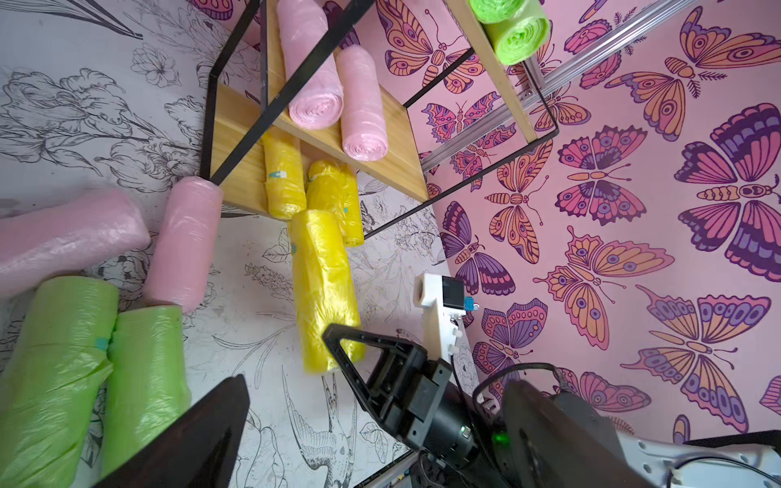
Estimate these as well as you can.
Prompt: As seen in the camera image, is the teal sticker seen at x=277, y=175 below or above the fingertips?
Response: above

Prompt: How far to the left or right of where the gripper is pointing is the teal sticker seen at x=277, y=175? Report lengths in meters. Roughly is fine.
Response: 0.15 m left

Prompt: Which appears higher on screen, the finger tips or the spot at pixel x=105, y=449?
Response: the finger tips

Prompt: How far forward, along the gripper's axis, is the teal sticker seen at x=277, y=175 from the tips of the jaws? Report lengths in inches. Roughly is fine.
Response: 13 in

